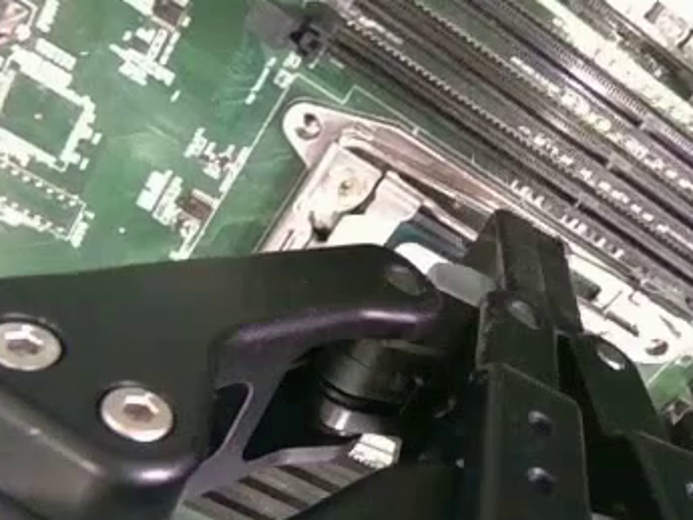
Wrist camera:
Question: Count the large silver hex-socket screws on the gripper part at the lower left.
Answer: Two screws.

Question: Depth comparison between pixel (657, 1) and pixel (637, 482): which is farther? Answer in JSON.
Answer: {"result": "pixel (657, 1)"}

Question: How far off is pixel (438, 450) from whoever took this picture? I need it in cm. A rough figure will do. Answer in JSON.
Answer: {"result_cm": 10}

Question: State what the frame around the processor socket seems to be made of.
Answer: It seems to be made of shiny, silvery metal.

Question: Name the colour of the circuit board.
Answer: The circuit board is green.

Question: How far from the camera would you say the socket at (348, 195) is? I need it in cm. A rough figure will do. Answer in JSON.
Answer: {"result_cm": 17}

